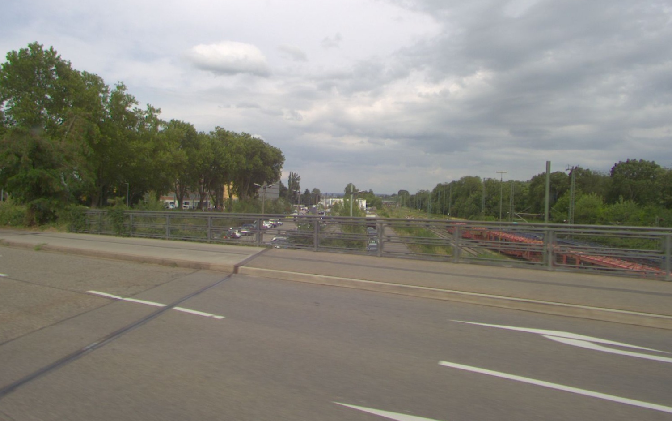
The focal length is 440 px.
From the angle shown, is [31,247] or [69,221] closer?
[31,247]

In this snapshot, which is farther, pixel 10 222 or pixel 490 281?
pixel 10 222

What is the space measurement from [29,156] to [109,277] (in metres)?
15.1

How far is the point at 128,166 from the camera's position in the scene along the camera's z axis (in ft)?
207

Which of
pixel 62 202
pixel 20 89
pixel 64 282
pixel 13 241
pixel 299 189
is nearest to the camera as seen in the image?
pixel 64 282

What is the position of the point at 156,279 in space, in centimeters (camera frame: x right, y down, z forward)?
(-374, 137, 896)

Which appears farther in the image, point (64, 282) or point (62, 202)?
point (62, 202)

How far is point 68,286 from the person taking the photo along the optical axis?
7832 millimetres

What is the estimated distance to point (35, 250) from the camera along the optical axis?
539 inches

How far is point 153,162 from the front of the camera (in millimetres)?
68996

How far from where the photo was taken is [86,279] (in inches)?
339

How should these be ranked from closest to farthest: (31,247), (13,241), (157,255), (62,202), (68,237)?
(157,255) < (31,247) < (13,241) < (68,237) < (62,202)

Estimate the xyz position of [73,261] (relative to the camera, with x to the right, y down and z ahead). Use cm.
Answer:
(-704, 131, 1143)

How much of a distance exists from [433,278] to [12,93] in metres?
59.1

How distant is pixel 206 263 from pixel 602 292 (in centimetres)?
826

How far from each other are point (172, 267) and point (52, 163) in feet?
56.2

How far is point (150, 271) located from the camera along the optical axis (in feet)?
32.8

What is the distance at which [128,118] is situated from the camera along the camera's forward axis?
66.1 m

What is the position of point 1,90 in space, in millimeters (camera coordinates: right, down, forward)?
(-41637, -14252, 51660)

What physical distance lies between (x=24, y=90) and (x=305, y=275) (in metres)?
58.6

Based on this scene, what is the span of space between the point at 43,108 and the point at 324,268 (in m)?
58.6

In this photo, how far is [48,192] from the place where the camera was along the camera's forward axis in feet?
75.3

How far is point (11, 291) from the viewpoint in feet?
23.5
